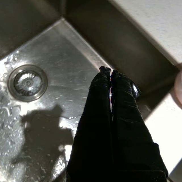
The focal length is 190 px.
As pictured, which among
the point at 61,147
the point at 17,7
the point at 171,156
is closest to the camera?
the point at 171,156

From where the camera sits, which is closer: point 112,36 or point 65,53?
point 112,36

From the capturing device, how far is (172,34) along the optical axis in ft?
1.358

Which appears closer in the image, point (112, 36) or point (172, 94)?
point (172, 94)

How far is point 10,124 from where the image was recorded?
1.681 feet

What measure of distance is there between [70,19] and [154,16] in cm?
27.2

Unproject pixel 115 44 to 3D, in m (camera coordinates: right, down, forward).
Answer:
(0.066, -0.125, 0.499)

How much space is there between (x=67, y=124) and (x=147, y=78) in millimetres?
261

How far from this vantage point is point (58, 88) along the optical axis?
56.5 centimetres

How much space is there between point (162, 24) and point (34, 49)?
37.1cm

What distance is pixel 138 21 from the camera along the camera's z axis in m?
0.405

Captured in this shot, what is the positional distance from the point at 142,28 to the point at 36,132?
1.273ft

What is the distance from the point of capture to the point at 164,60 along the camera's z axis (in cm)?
41.9

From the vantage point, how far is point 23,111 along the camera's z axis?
0.527 metres

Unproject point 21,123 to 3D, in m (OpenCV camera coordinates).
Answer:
(-0.195, 0.092, 0.520)

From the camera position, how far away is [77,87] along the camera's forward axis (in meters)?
0.580

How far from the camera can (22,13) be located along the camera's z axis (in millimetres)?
454

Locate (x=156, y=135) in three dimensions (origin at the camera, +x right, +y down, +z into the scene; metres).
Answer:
(0.125, 0.086, 0.356)

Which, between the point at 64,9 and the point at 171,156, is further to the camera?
the point at 64,9

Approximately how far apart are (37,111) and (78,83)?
0.151 metres

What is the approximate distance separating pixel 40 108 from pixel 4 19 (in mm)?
252

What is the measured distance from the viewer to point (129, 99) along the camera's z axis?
10.6 centimetres

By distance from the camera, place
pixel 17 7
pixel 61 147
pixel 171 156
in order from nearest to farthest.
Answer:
1. pixel 171 156
2. pixel 17 7
3. pixel 61 147
